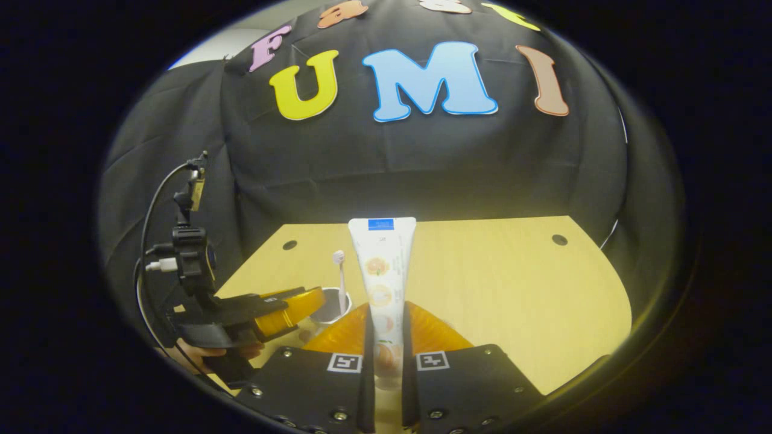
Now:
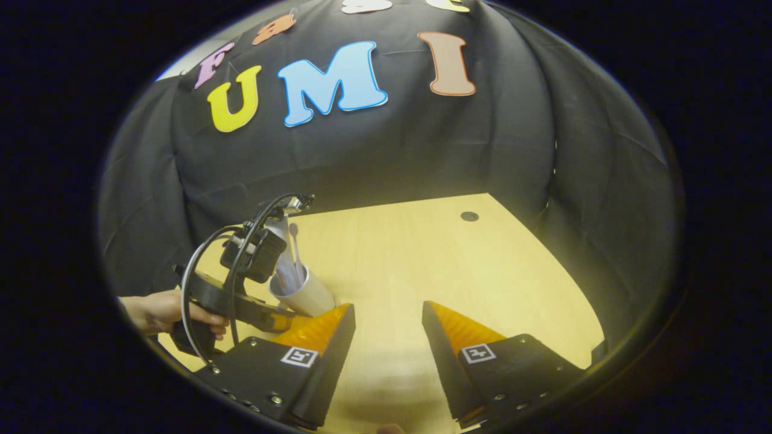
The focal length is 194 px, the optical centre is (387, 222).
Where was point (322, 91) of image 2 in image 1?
[422, 88]
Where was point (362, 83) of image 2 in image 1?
[468, 86]
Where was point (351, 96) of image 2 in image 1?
[457, 99]
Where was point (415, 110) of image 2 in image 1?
[521, 124]
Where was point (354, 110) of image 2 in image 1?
[460, 114]
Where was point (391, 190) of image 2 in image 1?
[488, 204]
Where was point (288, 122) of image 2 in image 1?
[378, 116]
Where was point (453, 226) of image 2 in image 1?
[545, 248]
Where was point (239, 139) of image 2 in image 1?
[312, 130]
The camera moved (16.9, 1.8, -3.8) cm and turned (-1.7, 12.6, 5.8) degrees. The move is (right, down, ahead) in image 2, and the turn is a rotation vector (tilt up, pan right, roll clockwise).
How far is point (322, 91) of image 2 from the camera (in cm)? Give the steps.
Match in image 1: (422, 88)
Lens distortion: too large to triangulate
Depth ≈ 45.9 cm
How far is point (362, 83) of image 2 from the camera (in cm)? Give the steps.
Match in image 1: (468, 86)
Lens distortion: too large to triangulate
Depth ≈ 42.9 cm
